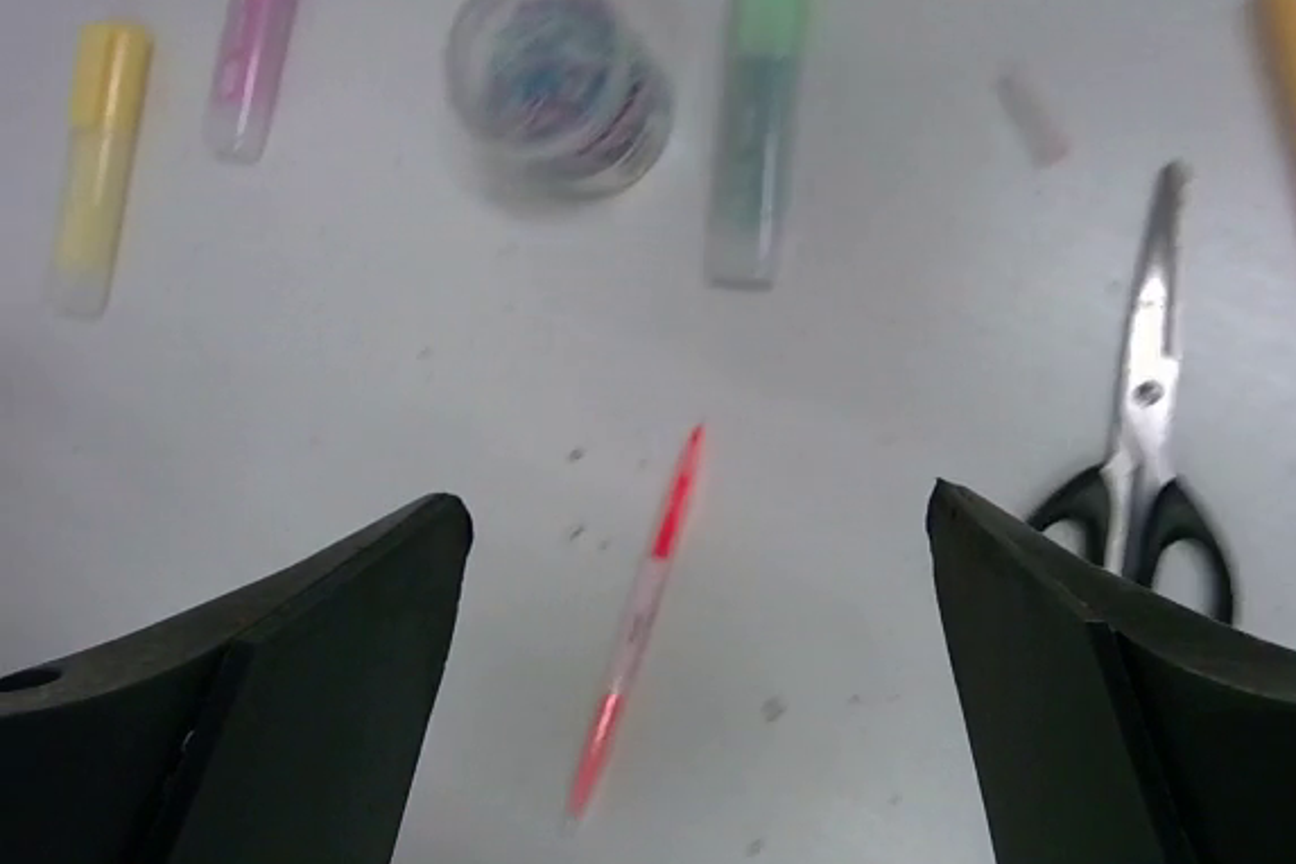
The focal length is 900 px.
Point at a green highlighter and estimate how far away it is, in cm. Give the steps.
Position in the image: (761, 98)
Opposite edges: (719, 99), (793, 107)
Size in pixels = sqrt((793 - 719)**2 + (107 - 99)**2) = 74 px
Actual size ~ 2.5 cm
Depth = focal length * actual size / size in pixels = 900 * 2.5 / 74 = 30.4 cm
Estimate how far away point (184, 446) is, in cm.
34.8
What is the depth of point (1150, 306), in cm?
27.3
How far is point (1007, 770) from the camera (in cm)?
10.9
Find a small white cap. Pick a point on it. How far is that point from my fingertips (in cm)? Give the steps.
Where the fingertips would meet: at (696, 508), depth ~ 14.9 cm
Small white cap: at (1032, 118), depth ~ 28.5 cm
Ahead = object depth - fingertip depth = 28.5 - 14.9 = 13.6 cm
Right of the fingertips ~ 10.3 cm
Down from the fingertips ~ -10.7 cm
Straight-line distance = sqrt(ahead**2 + right**2 + down**2) = sqrt(13.6**2 + 10.3**2 + (-10.7)**2) = 20.1 cm
